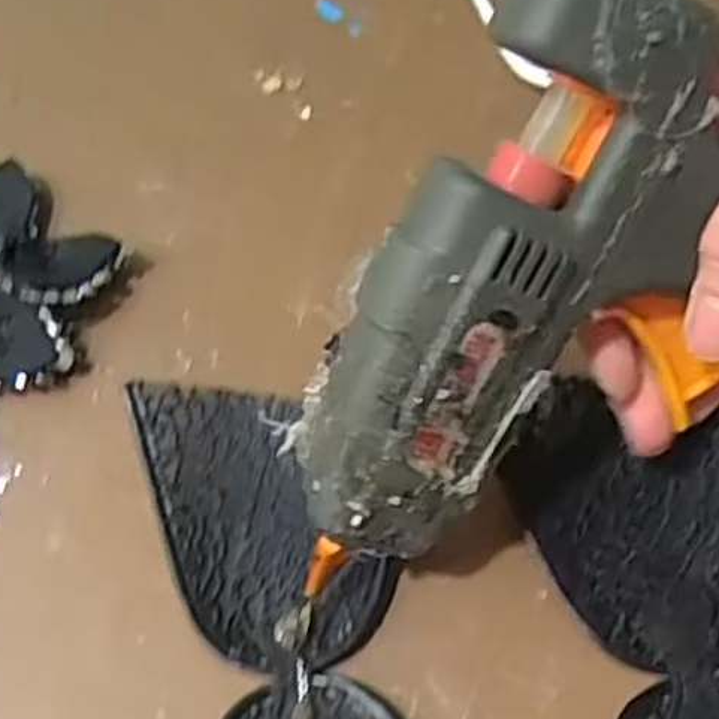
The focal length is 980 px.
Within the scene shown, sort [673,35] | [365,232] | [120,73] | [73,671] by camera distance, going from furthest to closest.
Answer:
[120,73], [365,232], [73,671], [673,35]

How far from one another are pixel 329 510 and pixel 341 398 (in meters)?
0.031

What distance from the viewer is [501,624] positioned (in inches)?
11.89

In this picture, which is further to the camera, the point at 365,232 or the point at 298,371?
the point at 365,232

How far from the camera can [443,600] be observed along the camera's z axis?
0.307 metres

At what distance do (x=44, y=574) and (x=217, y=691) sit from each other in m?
0.075

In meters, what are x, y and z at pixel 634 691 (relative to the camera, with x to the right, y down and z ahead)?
(0.083, 0.100, 0.286)

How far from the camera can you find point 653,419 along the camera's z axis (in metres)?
0.286

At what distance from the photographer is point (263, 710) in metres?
0.285

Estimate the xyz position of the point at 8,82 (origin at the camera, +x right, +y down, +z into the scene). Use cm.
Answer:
(-16.2, -12.4, 46.6)

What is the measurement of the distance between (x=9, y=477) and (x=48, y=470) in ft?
0.045

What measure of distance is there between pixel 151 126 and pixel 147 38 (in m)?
0.056

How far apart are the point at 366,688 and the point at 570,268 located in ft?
0.453

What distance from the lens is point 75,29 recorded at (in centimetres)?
48.9

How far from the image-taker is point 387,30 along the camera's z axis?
1.541ft

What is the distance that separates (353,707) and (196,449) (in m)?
0.103

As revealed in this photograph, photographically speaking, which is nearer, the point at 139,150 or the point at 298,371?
the point at 298,371

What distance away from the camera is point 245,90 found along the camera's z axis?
460mm

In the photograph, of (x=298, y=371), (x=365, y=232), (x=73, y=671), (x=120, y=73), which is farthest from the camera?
(x=120, y=73)

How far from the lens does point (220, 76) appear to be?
1.525 feet

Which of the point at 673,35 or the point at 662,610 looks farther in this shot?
the point at 662,610

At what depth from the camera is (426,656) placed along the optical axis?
0.296 m

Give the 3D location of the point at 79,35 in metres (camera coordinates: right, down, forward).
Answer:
(-0.134, -0.152, 0.488)
